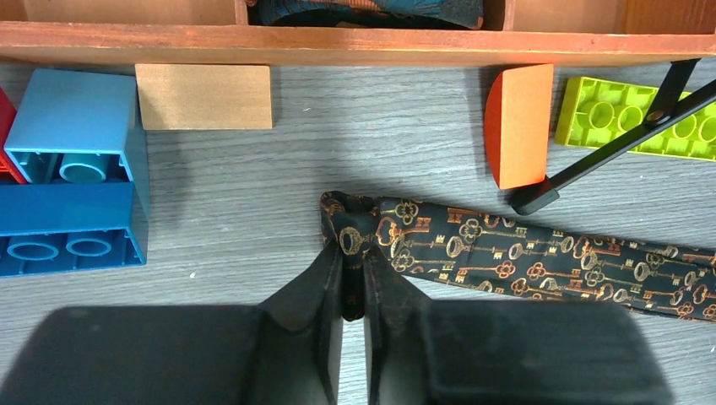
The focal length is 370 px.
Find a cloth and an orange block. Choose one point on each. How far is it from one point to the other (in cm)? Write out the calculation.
Cloth: pixel (456, 246), depth: about 17.6 cm
Orange block: pixel (518, 110), depth: about 15.9 cm
Offset in the image plane: about 6.6 cm
Depth offset = 17.6 - 15.9 = 1.7 cm
Distance = sqrt(offset in the image plane^2 + depth offset^2) = sqrt(6.6^2 + 1.7^2) = 6.8 cm
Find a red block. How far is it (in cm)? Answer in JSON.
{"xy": [11, 173], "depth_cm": 11.6}
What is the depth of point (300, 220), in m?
0.17
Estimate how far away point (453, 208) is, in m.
0.18
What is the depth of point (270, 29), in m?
0.11
